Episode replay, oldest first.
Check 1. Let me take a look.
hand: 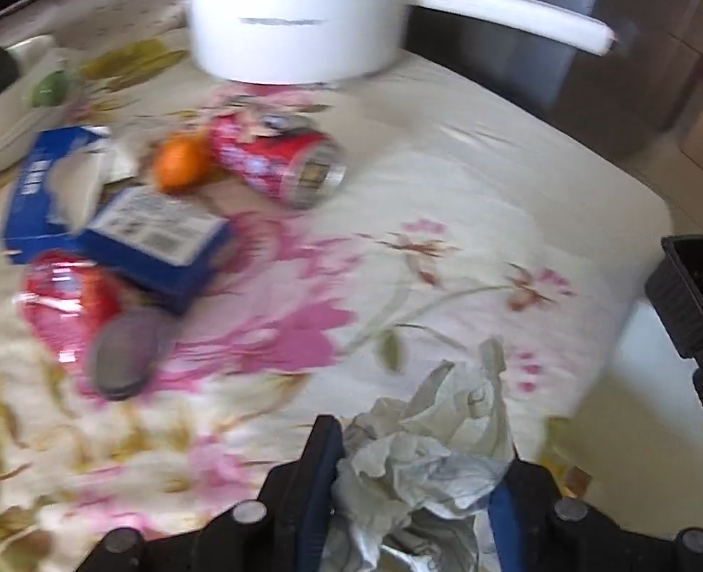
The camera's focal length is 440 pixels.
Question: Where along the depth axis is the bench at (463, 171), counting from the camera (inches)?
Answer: Around 12.2 inches

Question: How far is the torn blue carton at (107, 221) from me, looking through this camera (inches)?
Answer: Around 9.2 inches

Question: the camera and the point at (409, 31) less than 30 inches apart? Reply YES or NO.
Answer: YES

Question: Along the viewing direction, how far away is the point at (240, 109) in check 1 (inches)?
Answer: Around 10.2 inches

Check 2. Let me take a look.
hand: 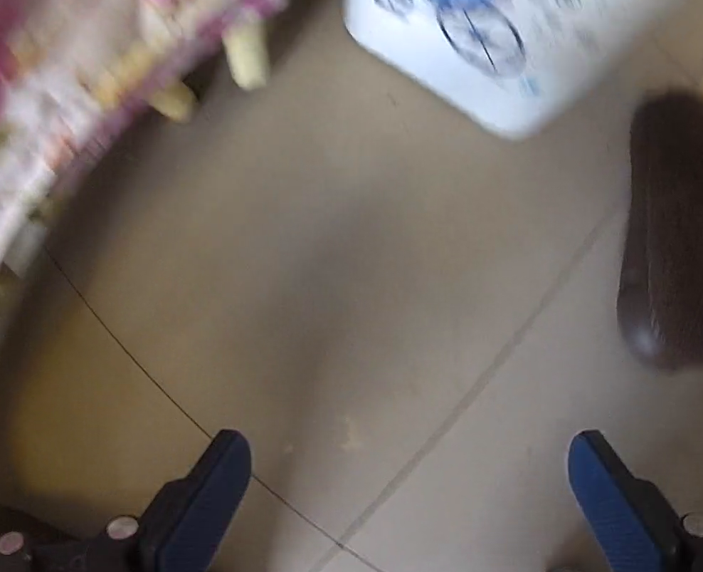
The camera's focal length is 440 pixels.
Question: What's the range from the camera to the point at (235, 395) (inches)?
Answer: Around 10.9 inches

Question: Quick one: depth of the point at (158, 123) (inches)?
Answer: Around 11.4 inches

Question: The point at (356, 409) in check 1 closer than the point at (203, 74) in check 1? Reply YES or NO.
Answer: YES

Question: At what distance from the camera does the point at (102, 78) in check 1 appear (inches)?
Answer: Around 15.4 inches

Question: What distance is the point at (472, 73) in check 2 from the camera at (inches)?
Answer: Around 9.2 inches

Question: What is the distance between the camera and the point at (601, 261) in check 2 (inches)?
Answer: Around 12.3 inches

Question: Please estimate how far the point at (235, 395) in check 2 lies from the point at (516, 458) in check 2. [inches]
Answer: Around 8.2 inches

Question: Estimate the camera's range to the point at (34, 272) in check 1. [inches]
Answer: Around 7.3 inches

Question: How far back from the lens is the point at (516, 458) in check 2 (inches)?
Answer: Around 11.4 inches

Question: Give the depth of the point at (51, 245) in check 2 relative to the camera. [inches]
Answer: Around 10.8 inches

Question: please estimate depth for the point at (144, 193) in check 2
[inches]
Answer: Around 11.2 inches

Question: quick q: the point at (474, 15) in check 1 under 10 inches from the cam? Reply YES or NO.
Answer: NO

